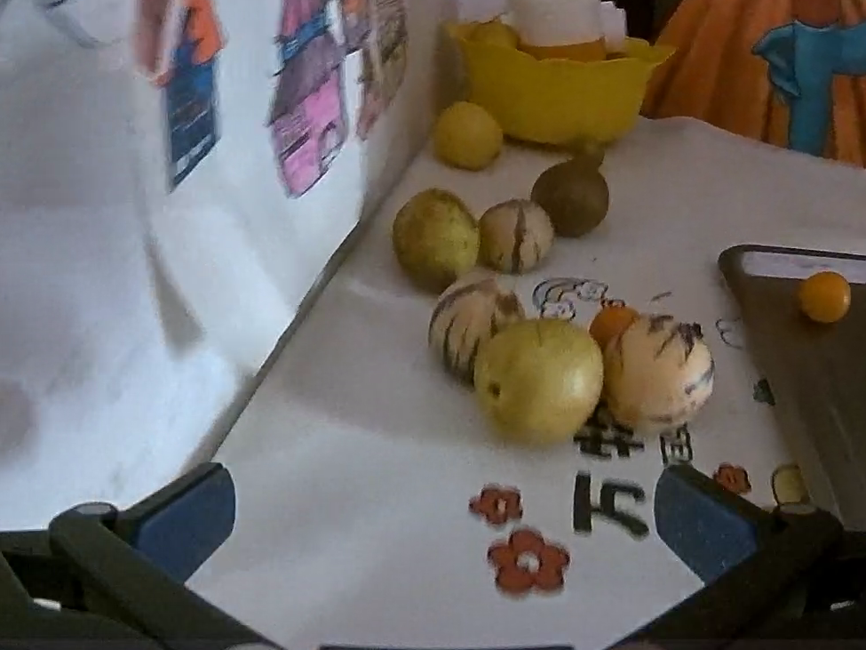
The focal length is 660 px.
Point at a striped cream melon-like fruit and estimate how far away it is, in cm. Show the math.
Position in the image: (475, 308)
Edges: (441, 360), (500, 283)
Apparent size = sqrt((500 - 441)^2 + (360 - 283)^2) = 97 px
Actual size ≈ 4.6 cm
Depth = focal length * actual size / apparent size = 660 * 4.6 / 97 = 31.3 cm
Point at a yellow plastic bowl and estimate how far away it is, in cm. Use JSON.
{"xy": [539, 100], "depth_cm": 55.2}
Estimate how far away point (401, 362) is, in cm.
33.2
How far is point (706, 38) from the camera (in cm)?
84.4
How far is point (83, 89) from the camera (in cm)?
16.3
